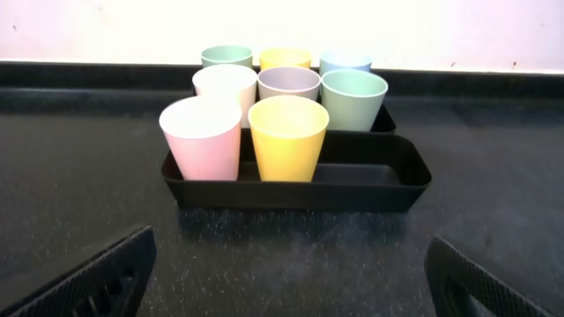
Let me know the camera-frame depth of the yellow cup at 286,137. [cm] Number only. 23.8
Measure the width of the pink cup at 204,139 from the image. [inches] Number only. 2.5
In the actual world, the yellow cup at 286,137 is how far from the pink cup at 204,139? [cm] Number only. 6.9
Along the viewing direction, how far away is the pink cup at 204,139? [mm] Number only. 239
